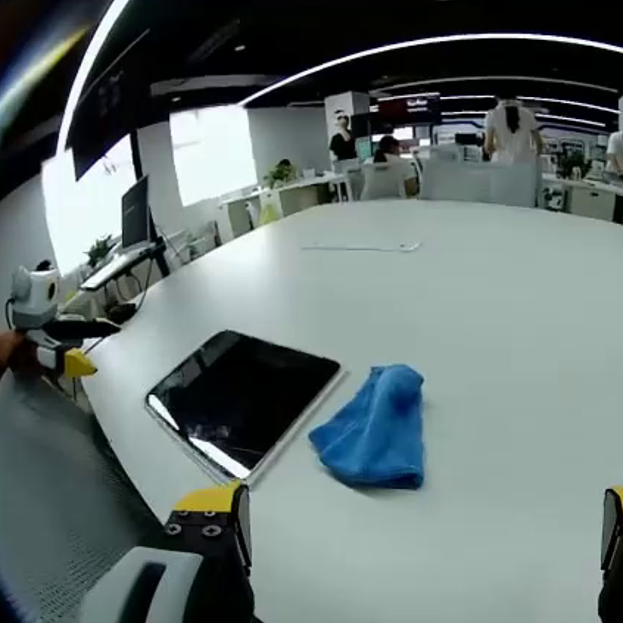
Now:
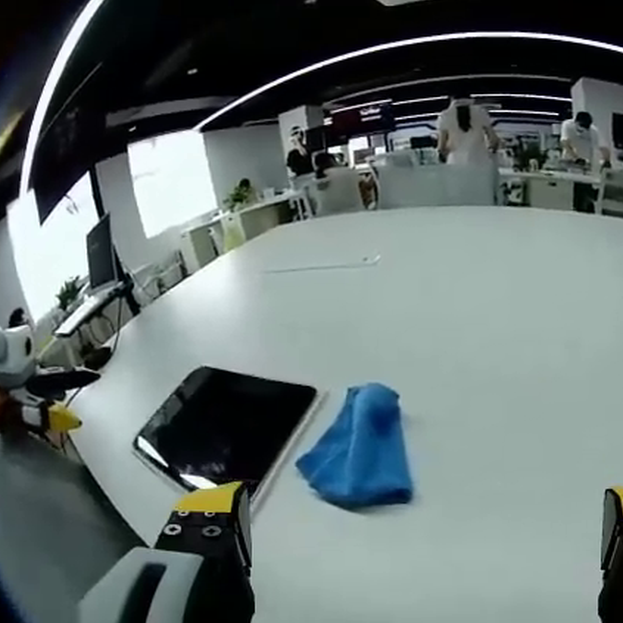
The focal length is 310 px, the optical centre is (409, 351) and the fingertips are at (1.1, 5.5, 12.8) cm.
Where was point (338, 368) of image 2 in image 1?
[363, 345]
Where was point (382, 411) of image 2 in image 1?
[404, 394]
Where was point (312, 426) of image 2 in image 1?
[330, 401]
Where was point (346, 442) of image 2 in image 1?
[363, 420]
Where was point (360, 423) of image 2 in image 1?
[380, 403]
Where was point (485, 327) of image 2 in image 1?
[515, 323]
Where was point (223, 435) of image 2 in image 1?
[237, 401]
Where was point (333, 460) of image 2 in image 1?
[347, 437]
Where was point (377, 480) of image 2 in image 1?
[390, 462]
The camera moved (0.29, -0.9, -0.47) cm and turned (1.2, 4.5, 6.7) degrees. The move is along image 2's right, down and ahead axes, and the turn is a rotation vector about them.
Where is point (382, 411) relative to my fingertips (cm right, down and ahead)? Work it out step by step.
Same point in image 1: (404, 394)
Lens distortion: small
Without the rotation = (404, 394) rotated by (-1.2, -4.5, -6.7) degrees = (385, 403)
Disparity in y = 403 - 411 = -8 px, too small to triangulate
Depth by eye ≈ 24.6 cm
Right of the camera = (x - centre x) * depth / focal length = (382 - 409) * 24.6 / 310 = -2.1 cm
Down from the camera = (y - centre y) * depth / focal length = (411 - 351) * 24.6 / 310 = 4.8 cm
Offset = (right, down, depth) - fingertips = (-2.1, 4.8, 24.6) - (1.1, 5.5, 12.8) = (-3.2, -0.7, 11.8) cm
Between the fingers? no
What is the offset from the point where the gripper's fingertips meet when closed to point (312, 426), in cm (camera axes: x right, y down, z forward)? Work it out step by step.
Same point in image 1: (330, 401)
Lens distortion: small
Without the rotation = (330, 401) rotated by (-1.2, -4.5, -6.7) degrees = (310, 419)
Disparity in y = 419 - 426 = -7 px, too small to triangulate
Depth by eye ≈ 26.3 cm
Right of the camera ≈ -8.6 cm
Down from the camera ≈ 6.7 cm
Offset = (right, down, depth) - fingertips = (-8.6, 6.7, 26.3) - (1.1, 5.5, 12.8) = (-9.7, 1.2, 13.5) cm
Between the fingers? no
